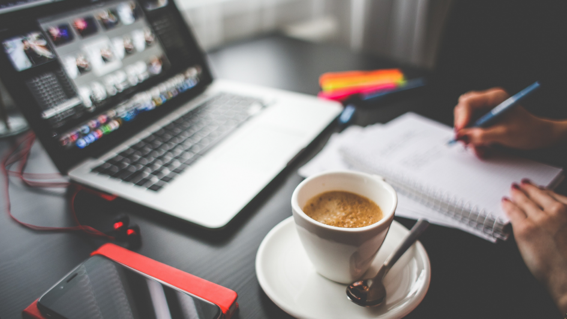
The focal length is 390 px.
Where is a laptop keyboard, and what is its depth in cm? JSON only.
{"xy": [179, 142], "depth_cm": 49.7}
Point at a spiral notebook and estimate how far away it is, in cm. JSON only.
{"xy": [445, 172], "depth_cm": 43.6}
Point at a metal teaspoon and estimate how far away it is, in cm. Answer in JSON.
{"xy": [375, 283], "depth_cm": 31.4}
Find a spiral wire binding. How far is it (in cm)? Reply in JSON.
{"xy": [440, 200], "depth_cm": 39.4}
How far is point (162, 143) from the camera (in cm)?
49.4
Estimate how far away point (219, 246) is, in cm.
37.4
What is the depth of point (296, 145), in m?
0.498
